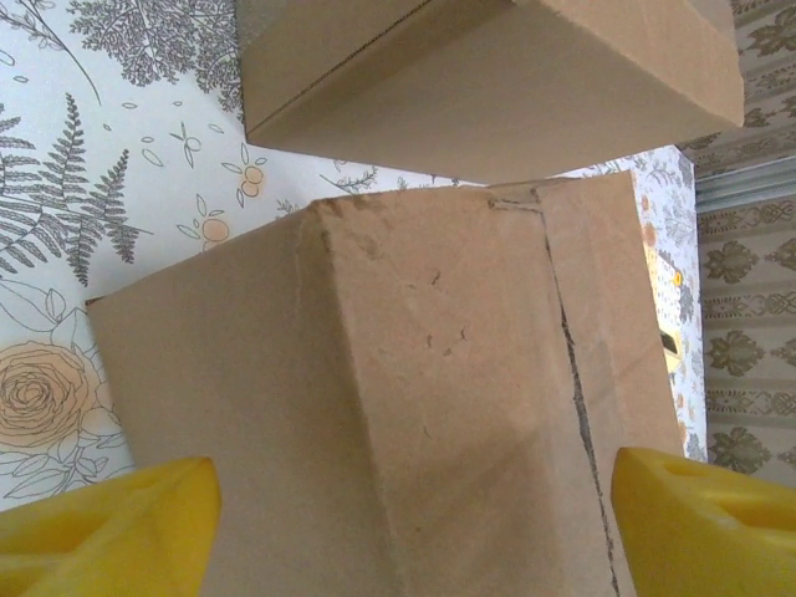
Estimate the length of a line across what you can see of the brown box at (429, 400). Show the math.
Real size ≈ 20.2 cm
Opposite edges: (123, 424), (667, 382)
Apparent size = √((667 − 123)² + (424 − 382)²) = 546 px
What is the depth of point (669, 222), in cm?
64.3
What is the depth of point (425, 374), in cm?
8.8
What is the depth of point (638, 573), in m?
0.084
